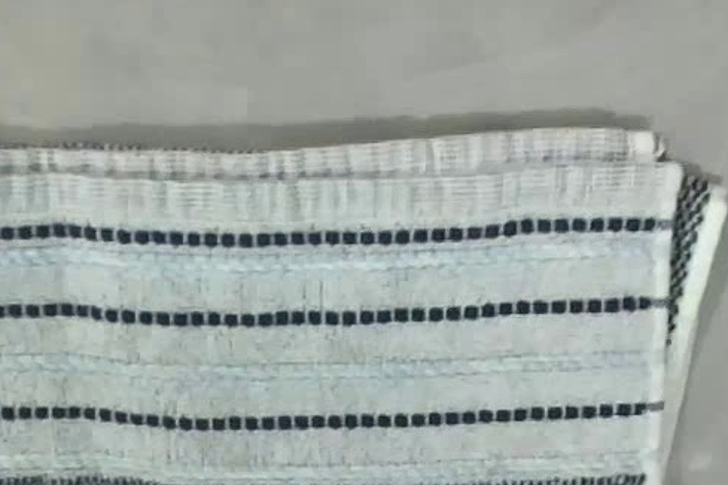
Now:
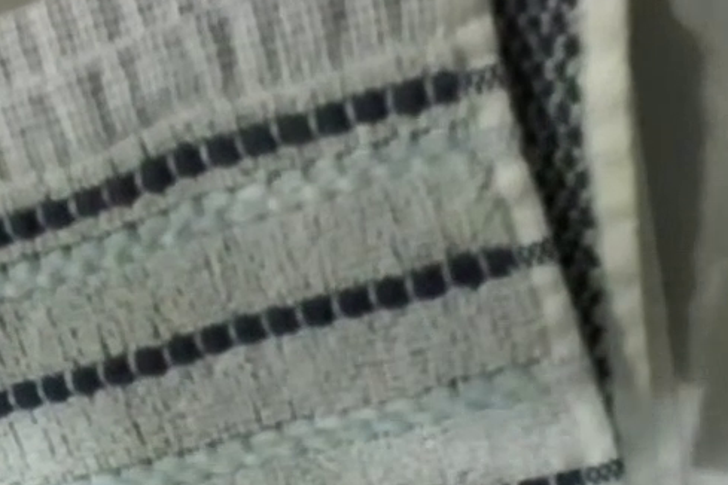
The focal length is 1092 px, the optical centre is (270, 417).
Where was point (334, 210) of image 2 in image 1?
[582, 264]
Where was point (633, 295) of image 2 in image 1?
[688, 328]
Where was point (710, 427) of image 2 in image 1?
[696, 397]
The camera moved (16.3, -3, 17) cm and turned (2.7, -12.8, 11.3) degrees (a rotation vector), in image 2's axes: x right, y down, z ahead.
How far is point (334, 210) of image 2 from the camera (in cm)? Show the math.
Same point in image 1: (582, 264)
Lens distortion: small
With the camera's turn undone = (582, 264) rotated by (-2.7, 12.8, -11.3) degrees = (828, 216)
Shift in x = 828 - 334 = 494 px
Pixels from centre = 828 - 270 = 558 px
Depth = (focal length * move right - pixels from centre * move ahead) / shift = (1092 * 16.3 - 558 * 17) / 494 = (17799.6 - 9486) / 494 = 8313.6 / 494 = 16.8 cm
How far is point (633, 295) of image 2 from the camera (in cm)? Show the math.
Same point in image 1: (688, 328)
Lens distortion: small
With the camera's turn undone = (688, 328) rotated by (-2.7, 12.8, -11.3) degrees = (970, 257)
Shift in x = 970 - 633 = 337 px
Pixels from centre = 970 - 270 = 700 px
Depth = (focal length * move right - pixels from centre * move ahead) / shift = (1092 * 16.3 - 700 * 17) / 337 = (17799.6 - 11900) / 337 = 5899.6 / 337 = 17.5 cm
